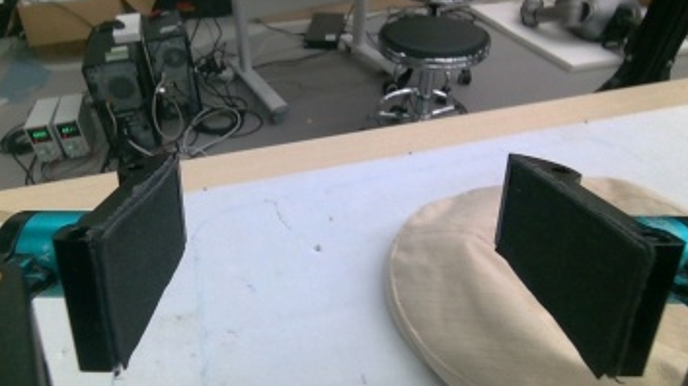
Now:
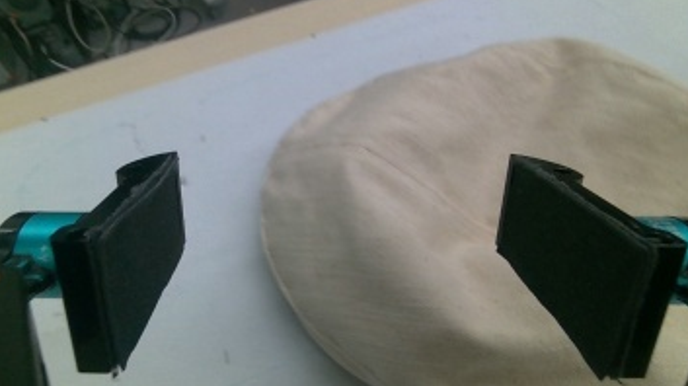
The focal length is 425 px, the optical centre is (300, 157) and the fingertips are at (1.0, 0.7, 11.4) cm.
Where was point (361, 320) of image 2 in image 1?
[482, 349]
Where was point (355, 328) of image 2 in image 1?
[477, 356]
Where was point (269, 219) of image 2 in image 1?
[400, 279]
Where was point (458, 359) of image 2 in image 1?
[560, 376]
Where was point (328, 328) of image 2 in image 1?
[453, 358]
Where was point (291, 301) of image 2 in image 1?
[419, 339]
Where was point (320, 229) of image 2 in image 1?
[446, 286]
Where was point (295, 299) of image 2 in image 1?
[424, 337]
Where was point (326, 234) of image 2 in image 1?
[451, 290]
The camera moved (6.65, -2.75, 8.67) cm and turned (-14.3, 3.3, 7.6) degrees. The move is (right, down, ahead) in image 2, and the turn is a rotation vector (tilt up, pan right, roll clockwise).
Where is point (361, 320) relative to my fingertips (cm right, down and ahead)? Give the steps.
Same point in image 1: (482, 349)
Lens distortion: small
With the camera's turn undone = (482, 349) rotated by (14.3, -3.3, -7.6) degrees = (457, 208)
Parallax in y = 208 - 320 = -112 px
Pixels from centre = 208 - 157 = 51 px
Depth = (focal length × move down - pixels from centre × move ahead) / parallax = (425 × (-2.75) - 51 × 8.67) / (-112) = (-1168.75 - 442.17) / (-112) = -1610.92 / (-112) = 14.4 cm
Right of the camera = (x - centre x) × depth / focal length = (361 - 300) × 14.4 / 425 = 2.1 cm
Down from the camera = (y - centre y) × depth / focal length = (320 - 157) × 14.4 / 425 = 5.5 cm
Offset = (right, down, depth) - fingertips = (2.1, 5.5, 14.4) - (1.0, 0.7, 11.4) = (1.1, 4.8, 3.0) cm
Would closing now pinch that exact spot? no
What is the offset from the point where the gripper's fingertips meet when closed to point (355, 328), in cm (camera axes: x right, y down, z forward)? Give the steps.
Same point in image 1: (477, 356)
Lens distortion: small
With the camera's turn undone = (477, 356) rotated by (14.3, -3.3, -7.6) degrees = (453, 215)
Parallax in y = 215 - 328 = -113 px
Pixels from centre = 215 - 157 = 58 px
Depth = (focal length × move down - pixels from centre × move ahead) / parallax = (425 × (-2.75) - 58 × 8.67) / (-113) = (-1168.75 - 502.86) / (-113) = -1671.61 / (-113) = 14.8 cm
Right of the camera = (x - centre x) × depth / focal length = (355 - 300) × 14.8 / 425 = 1.9 cm
Down from the camera = (y - centre y) × depth / focal length = (328 - 157) × 14.8 / 425 = 6.0 cm
Offset = (right, down, depth) - fingertips = (1.9, 6.0, 14.8) - (1.0, 0.7, 11.4) = (0.9, 5.3, 3.4) cm
Would closing now pinch that exact spot? no
